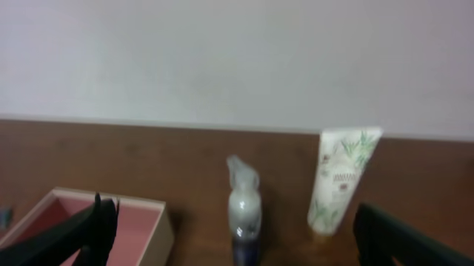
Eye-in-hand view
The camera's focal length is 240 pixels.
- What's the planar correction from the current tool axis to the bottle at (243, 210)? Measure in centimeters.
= right 0.9, down 14.0
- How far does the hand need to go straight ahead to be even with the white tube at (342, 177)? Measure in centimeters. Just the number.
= 19.3
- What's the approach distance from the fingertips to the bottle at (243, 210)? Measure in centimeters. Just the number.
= 15.7
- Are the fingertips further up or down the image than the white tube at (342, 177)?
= down
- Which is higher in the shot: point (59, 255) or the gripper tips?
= the gripper tips
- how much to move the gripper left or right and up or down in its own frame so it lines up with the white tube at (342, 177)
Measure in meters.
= right 0.142, down 0.116
